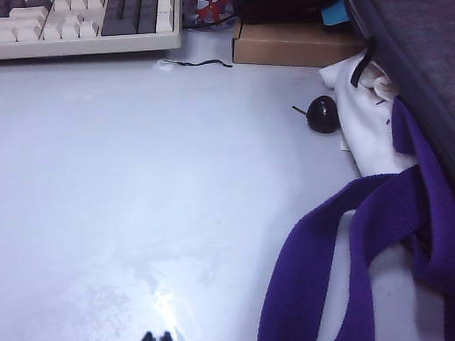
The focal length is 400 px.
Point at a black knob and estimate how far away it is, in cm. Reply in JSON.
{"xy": [323, 112], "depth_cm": 33.4}
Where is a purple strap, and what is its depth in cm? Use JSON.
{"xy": [360, 278], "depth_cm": 20.2}
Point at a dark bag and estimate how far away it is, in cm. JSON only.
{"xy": [426, 73], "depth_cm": 23.4}
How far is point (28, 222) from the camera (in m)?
0.286
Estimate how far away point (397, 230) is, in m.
0.230
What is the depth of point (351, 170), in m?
0.311
